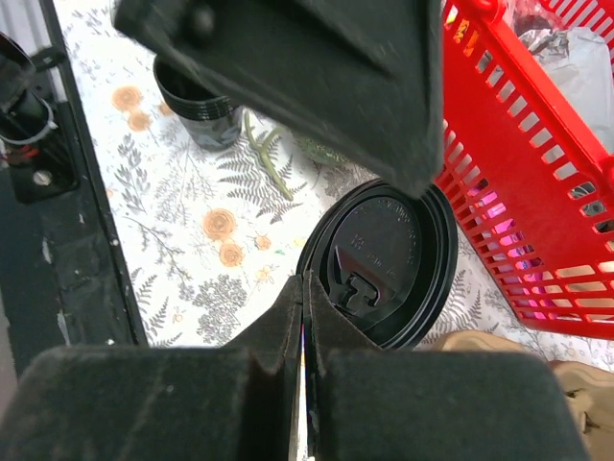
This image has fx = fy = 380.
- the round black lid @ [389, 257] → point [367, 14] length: 118 mm.
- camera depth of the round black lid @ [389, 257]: 181 mm.
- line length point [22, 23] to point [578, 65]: 667 mm.
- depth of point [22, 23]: 510 mm.
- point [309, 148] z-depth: 422 mm.
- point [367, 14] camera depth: 83 mm.
